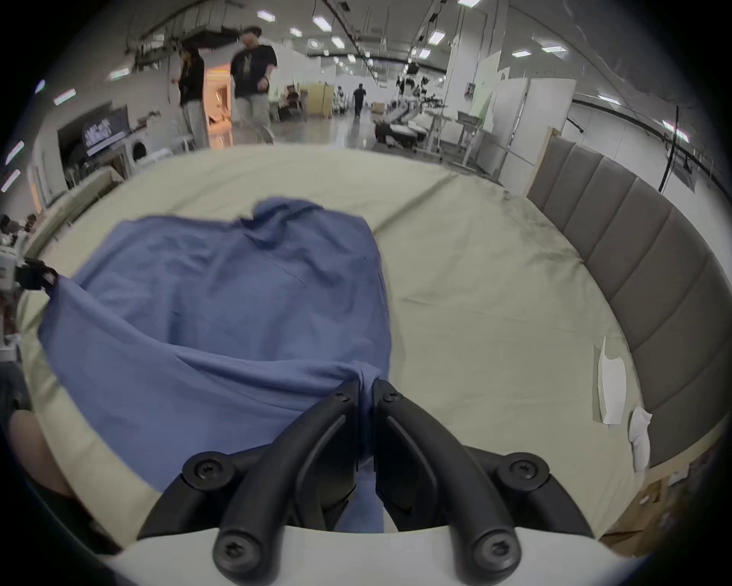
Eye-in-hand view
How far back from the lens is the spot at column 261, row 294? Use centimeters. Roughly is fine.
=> 20
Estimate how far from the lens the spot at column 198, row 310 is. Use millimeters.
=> 180
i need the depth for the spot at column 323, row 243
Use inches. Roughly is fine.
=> 10
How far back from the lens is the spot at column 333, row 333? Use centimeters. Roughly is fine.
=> 18
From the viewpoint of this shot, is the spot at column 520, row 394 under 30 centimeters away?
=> Yes
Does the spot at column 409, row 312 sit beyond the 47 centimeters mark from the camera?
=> No
